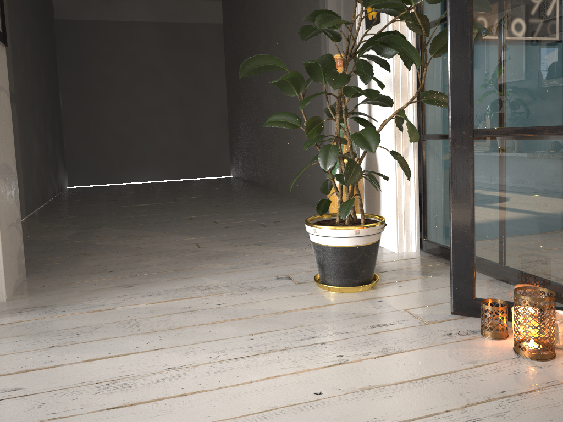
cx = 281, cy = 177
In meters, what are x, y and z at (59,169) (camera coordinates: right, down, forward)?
(-3.19, -0.12, 6.99)

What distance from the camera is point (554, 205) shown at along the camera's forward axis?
5.17 ft

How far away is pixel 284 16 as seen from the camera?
5.10 meters

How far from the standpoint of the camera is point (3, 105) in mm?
2333

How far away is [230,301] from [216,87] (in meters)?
6.72

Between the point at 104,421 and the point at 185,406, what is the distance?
0.20 meters

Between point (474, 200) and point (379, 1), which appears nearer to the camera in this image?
point (474, 200)

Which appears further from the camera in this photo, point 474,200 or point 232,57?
point 232,57

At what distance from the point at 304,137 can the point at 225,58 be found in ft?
13.4

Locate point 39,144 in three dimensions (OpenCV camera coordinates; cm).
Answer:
(-279, -38, 561)

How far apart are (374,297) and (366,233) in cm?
27

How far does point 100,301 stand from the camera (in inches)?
82.4

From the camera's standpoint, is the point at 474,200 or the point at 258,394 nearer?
the point at 258,394

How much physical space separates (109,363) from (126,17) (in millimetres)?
7351

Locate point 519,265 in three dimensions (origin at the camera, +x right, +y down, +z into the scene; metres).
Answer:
(0.80, 0.30, 1.64)

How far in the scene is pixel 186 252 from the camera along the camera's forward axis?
2935 millimetres

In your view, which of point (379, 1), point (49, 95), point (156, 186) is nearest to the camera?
point (379, 1)

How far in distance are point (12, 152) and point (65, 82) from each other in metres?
5.77

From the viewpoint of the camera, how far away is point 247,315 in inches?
73.4

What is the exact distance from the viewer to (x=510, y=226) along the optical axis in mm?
1642

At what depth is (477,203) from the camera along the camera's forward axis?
1682mm

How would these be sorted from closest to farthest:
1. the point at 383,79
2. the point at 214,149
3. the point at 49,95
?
the point at 383,79, the point at 49,95, the point at 214,149

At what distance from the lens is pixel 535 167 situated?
1.59 meters
